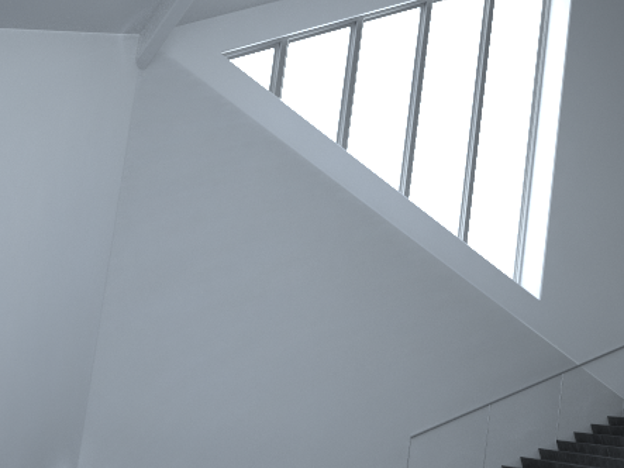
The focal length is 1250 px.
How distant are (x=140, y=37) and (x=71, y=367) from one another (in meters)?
4.38

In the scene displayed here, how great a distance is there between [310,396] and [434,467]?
2.54 metres

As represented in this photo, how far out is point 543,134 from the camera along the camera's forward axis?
20941 millimetres

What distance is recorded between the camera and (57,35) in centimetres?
1423

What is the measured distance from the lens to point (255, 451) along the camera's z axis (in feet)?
56.2

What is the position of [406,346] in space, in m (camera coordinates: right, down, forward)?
(1.41, 1.68, 18.68)

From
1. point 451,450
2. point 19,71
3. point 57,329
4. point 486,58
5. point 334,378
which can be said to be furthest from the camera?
point 486,58

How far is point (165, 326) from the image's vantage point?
16451 mm

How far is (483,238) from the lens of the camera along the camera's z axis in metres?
20.5

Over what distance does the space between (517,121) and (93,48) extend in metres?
8.52

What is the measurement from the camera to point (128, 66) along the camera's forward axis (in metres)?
16.1

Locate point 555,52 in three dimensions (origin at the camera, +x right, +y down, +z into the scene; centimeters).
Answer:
(410, -304, 2106)

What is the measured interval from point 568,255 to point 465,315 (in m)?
2.44

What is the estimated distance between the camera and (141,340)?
1624 centimetres

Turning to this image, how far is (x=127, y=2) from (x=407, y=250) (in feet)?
19.8

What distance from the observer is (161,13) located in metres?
15.8

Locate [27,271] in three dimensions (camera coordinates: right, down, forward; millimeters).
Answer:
(-3170, 417, 13879)

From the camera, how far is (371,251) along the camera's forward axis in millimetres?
18400

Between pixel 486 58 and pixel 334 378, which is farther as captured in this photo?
pixel 486 58

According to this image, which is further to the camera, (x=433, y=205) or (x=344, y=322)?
(x=433, y=205)

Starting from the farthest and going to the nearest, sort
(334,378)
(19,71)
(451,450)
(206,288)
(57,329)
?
1. (451,450)
2. (334,378)
3. (206,288)
4. (57,329)
5. (19,71)

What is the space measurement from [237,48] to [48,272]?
473 cm

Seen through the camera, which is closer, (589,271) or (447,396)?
(447,396)
